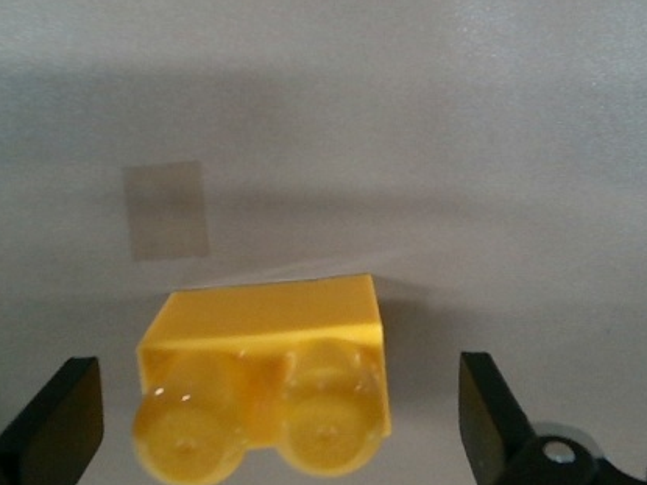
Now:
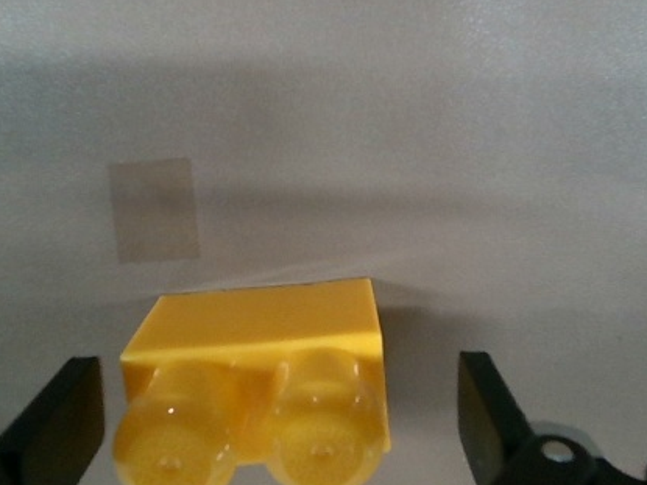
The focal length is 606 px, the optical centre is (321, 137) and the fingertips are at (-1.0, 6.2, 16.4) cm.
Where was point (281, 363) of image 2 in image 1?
[288, 353]
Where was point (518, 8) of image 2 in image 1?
[509, 19]
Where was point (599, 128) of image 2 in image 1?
[587, 132]
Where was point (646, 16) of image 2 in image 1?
[630, 25]
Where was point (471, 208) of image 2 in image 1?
[466, 208]
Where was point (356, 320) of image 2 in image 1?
[357, 313]
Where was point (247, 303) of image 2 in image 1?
[254, 298]
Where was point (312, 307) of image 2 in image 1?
[316, 302]
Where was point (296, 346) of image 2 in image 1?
[302, 337]
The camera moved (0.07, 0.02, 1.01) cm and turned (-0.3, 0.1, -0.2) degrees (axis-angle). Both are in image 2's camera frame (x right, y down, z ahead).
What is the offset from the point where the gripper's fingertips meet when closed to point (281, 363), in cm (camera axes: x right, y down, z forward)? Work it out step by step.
In image 1: (288, 353)
Lens distortion: small
Without the rotation = (288, 353) rotated by (0.3, -0.1, 0.2) degrees = (286, 349)
Disparity in y = 349 − 363 = -14 px
Pixels from centre = 349 − 137 = 212 px
Depth = (focal length × move down − pixels from centre × move ahead) / disparity = (606 × 0.02 − 212 × 1.01) / (-14) = (12.12 − 214.12) / (-14) = -202 / (-14) = 14.4 cm
Right of the camera = (x − centre x) × depth / focal length = (281 − 321) × 14.4 / 606 = -1.0 cm
Down from the camera = (y − centre y) × depth / focal length = (363 − 137) × 14.4 / 606 = 5.4 cm
Offset = (right, down, depth) − fingertips = (-1.0, 5.4, 14.4) − (-1.0, 6.2, 16.4) = (0.0, -0.8, -2.0) cm
Between the fingers? maybe
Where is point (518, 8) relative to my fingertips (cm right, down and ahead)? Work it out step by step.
In image 1: (509, 19)
Lens distortion: small, but the point shifts too little to triangulate reliably
Depth by eye ≈ 17.1 cm
Right of the camera = (x − centre x) × depth / focal length = (518 − 321) × 17.1 / 606 = 5.6 cm
Down from the camera = (y − centre y) × depth / focal length = (8 − 137) × 17.1 / 606 = -3.6 cm
Offset = (right, down, depth) − fingertips = (5.6, -3.6, 17.1) − (-1.0, 6.2, 16.4) = (6.6, -9.8, 0.7) cm
Between the fingers? no
